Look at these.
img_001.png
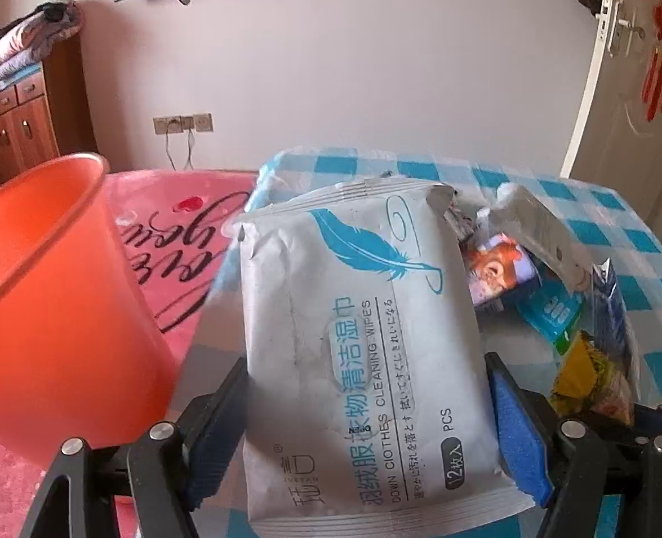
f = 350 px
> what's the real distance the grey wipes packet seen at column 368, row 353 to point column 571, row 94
Around 164.3 centimetres, point to point.
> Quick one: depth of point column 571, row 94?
110.3 centimetres, roughly.
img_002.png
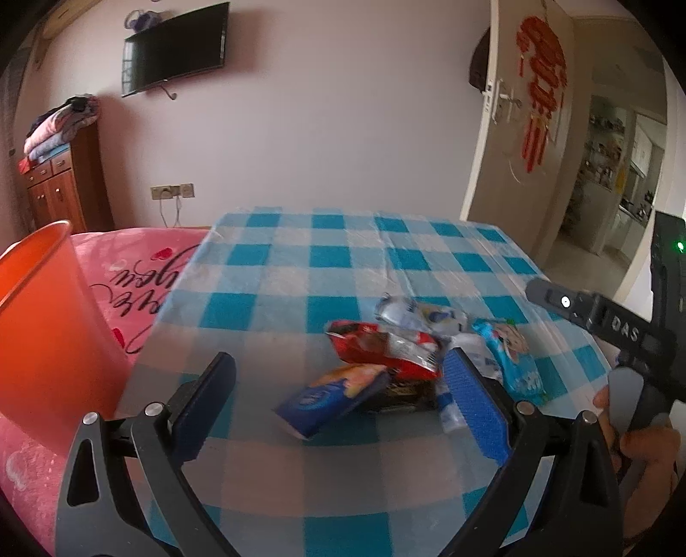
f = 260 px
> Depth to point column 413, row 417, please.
It's 18.6 centimetres away.
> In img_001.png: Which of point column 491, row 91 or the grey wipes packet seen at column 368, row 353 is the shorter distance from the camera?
Should be the grey wipes packet seen at column 368, row 353.
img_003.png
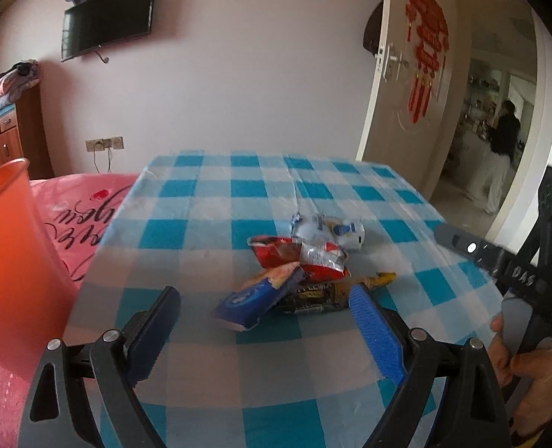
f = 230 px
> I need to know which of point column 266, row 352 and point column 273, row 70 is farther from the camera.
Looks like point column 273, row 70.
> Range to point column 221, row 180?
Close to 37.6 centimetres.
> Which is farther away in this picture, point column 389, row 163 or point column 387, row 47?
Point column 389, row 163 is deeper.
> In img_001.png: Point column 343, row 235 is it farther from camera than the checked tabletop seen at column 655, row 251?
No
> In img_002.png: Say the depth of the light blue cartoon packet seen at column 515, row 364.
19.0 centimetres or so.
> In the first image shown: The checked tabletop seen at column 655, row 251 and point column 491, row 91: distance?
The distance is about 114.5 centimetres.
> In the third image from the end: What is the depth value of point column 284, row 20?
The camera is 113.2 centimetres from point column 284, row 20.
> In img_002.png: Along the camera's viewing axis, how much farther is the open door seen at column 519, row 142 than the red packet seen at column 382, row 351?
It's 68.5 centimetres farther away.
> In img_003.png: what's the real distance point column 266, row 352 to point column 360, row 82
About 158.9 centimetres apart.
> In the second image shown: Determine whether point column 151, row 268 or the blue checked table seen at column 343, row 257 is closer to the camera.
The blue checked table seen at column 343, row 257, it seems.
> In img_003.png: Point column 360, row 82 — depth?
Close to 123.1 centimetres.
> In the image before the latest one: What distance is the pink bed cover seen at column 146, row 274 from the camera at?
45.3 centimetres.
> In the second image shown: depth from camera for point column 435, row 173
Roughly 135.9 centimetres from the viewpoint.
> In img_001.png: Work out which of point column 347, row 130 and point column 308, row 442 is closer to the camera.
Going with point column 308, row 442.
